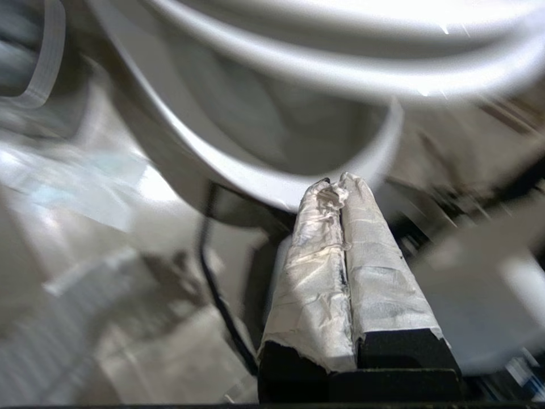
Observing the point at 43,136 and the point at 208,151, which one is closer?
the point at 208,151

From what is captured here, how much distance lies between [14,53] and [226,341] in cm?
68.3

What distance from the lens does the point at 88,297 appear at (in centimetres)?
81.8

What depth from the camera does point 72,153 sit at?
31.58 inches

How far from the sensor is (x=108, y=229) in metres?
0.835

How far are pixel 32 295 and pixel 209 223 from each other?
0.365m

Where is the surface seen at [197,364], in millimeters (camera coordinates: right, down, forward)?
(-165, 359, 842)

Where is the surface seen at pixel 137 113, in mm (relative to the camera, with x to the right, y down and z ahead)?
(-300, -204, 862)

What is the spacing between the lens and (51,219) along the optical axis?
794mm

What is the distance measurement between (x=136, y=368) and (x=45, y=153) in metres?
0.489

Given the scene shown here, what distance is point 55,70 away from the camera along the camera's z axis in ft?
1.808

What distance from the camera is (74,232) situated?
812mm

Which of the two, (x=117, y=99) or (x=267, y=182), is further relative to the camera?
(x=117, y=99)

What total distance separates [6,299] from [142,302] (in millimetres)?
284

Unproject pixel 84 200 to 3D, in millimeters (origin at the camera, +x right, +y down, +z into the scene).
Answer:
(-393, -8, 814)

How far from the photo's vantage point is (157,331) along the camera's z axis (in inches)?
33.42

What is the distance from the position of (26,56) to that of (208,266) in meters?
0.521

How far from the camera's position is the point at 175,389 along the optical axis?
2.681ft

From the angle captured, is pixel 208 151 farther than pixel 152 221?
No

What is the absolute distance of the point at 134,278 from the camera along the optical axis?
33.70 inches

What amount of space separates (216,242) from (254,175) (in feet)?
1.440
